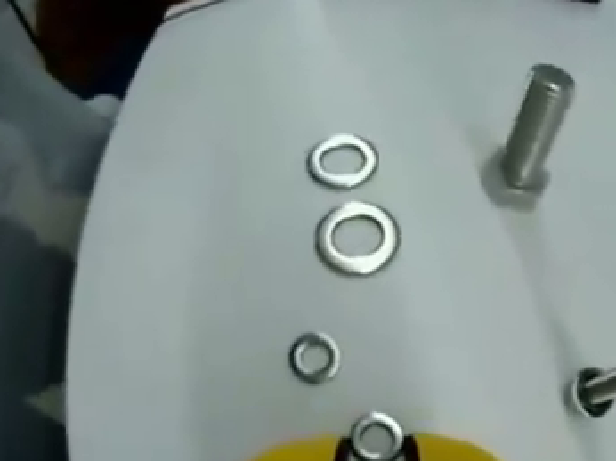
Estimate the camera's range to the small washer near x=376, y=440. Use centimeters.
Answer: approx. 11.5 cm
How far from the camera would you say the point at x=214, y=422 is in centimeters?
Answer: approx. 12.8 cm
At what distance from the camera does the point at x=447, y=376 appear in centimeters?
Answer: approx. 12.3 cm
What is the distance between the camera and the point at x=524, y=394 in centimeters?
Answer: approx. 11.3 cm
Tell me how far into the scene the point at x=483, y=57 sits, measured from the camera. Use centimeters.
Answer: approx. 23.3 cm
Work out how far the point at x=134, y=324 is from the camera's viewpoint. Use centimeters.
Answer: approx. 15.8 cm
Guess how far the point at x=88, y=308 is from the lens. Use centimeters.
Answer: approx. 16.8 cm
